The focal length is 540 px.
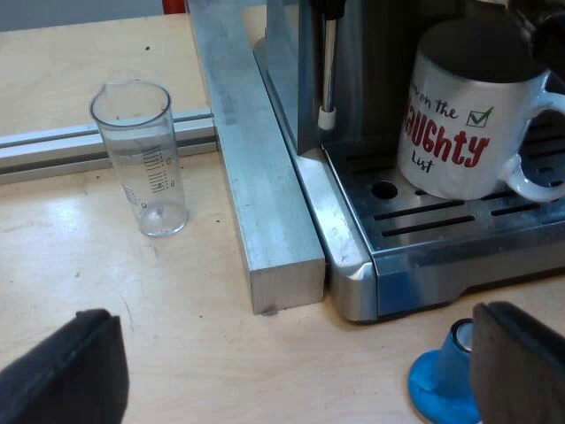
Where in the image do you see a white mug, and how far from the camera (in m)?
[468, 123], 0.325 m

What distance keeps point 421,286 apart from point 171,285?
17.9 cm

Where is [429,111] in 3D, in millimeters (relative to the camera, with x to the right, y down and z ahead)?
(92, -62, 337)

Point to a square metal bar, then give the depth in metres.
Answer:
[256,176], 0.402 metres

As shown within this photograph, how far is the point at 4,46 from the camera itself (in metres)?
0.634

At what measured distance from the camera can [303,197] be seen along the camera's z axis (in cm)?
38.6

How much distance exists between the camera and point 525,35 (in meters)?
0.271

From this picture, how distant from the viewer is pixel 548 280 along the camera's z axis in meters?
0.394

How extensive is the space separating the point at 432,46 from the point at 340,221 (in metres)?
0.126

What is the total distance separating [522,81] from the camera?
30.5 cm

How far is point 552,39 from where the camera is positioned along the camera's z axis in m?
0.255

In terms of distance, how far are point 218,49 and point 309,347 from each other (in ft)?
1.037

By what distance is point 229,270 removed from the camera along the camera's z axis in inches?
15.94

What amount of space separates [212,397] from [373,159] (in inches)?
8.01

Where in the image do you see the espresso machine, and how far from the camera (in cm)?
[371,79], 38.2 cm

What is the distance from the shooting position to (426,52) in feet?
1.099

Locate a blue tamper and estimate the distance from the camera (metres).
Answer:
[446, 380], 0.305 metres

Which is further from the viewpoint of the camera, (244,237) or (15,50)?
(15,50)

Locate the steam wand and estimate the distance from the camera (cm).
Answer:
[328, 70], 36.4 cm

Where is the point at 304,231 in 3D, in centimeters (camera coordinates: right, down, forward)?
(1.5, 1.3, 36.3)

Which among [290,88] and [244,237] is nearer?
[244,237]

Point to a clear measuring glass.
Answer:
(141, 158)

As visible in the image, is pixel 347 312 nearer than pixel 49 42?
Yes
